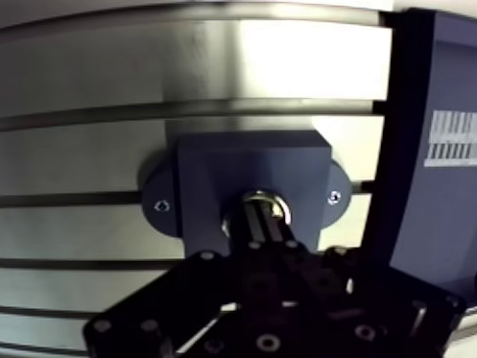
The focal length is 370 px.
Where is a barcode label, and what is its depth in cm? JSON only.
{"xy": [456, 139], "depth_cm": 18.3}
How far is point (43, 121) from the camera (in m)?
0.19
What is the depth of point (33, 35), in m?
0.17
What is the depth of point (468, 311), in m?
0.27
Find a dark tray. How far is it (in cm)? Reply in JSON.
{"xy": [458, 221], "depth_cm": 21.1}
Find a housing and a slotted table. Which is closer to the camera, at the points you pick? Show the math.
Housing: pixel (251, 163), depth ~ 17.2 cm
Slotted table: pixel (74, 144), depth ~ 19.3 cm
Compare the depths: 17.2 < 19.3
Answer: housing
